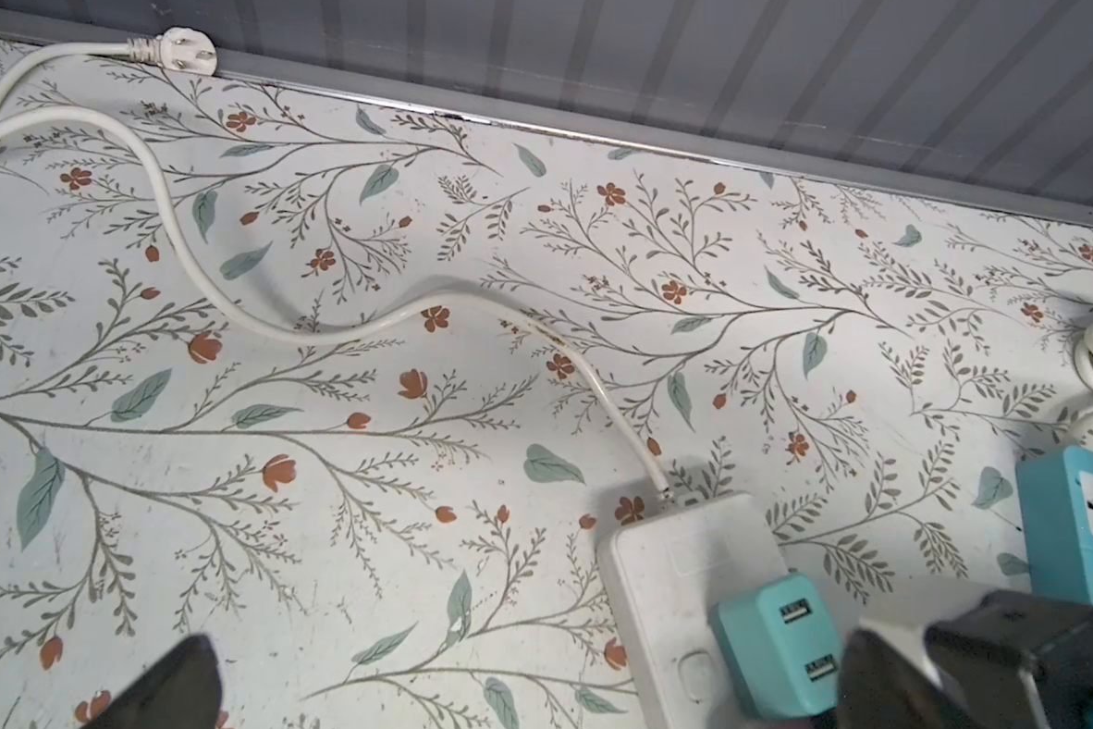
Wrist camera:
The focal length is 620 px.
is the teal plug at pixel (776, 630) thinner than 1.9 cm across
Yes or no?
no
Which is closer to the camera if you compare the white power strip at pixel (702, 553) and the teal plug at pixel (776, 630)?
Comparing how far the white power strip at pixel (702, 553) and the teal plug at pixel (776, 630) are from the camera, the nearer is the teal plug.
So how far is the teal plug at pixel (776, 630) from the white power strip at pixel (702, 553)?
The vector from the teal plug at pixel (776, 630) to the white power strip at pixel (702, 553) has a length of 57 mm.
